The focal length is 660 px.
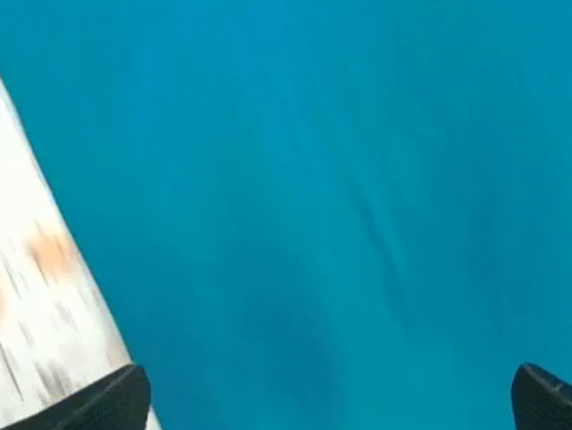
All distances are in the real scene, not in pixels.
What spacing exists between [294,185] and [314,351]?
69 mm

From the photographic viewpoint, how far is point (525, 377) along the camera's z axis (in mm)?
138

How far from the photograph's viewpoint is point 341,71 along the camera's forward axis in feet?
0.928

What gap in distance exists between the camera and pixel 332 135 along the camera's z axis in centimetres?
28.0

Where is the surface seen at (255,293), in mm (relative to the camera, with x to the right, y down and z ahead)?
(-12, 32, 270)

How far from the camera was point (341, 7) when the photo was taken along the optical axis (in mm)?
285

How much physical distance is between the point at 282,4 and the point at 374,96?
5.3cm

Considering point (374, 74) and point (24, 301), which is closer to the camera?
point (24, 301)

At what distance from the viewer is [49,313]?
262 millimetres

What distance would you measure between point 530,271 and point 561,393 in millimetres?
182

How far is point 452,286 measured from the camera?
0.282 metres

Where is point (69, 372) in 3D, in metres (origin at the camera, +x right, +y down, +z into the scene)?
(-0.085, 0.062, 0.261)

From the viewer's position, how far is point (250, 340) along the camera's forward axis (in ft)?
0.880

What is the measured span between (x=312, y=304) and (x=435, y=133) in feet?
0.298

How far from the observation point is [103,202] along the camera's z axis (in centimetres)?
26.5

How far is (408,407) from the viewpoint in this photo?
275mm

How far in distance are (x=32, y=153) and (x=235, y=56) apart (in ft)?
0.289

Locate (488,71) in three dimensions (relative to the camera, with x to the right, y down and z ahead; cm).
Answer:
(8.9, -6.3, 29.2)

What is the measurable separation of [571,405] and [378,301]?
0.169 metres

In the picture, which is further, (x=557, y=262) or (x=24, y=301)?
(x=557, y=262)

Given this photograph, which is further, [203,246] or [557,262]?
[557,262]
